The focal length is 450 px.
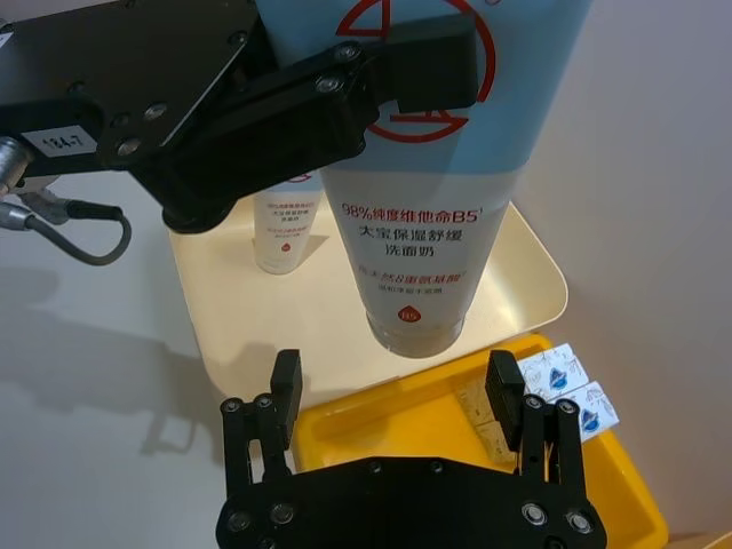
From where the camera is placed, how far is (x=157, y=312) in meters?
0.41

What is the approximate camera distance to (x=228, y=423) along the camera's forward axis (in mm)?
143

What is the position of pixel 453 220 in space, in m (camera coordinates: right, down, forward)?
(0.030, -0.019, 0.155)

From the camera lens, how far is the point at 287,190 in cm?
37.5

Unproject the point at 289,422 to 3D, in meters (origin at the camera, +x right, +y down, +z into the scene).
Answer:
(-0.026, 0.050, 0.152)

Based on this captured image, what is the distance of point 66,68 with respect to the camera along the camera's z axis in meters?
0.12

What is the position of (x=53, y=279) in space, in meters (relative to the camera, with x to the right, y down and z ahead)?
(-0.285, 0.005, 0.404)

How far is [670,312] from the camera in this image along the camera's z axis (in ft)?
1.17

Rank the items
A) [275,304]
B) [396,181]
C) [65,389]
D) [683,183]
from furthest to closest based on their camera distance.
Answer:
[275,304] > [65,389] > [683,183] > [396,181]

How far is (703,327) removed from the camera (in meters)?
0.34

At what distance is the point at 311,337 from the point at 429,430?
13.8 cm

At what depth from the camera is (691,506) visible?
1.209 ft

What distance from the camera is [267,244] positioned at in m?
0.42

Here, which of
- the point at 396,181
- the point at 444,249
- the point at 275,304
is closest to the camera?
the point at 396,181

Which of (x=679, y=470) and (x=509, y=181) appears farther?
(x=679, y=470)

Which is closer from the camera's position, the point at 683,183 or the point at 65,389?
the point at 683,183

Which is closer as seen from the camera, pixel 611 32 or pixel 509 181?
pixel 509 181

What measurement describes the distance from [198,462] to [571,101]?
17.47 inches

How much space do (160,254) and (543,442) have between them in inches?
15.96

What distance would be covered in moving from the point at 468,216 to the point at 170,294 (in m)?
0.35

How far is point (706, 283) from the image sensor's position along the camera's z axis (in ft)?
1.08

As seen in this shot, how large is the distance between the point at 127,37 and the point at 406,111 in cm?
8.1

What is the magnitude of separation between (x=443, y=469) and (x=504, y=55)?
0.353ft
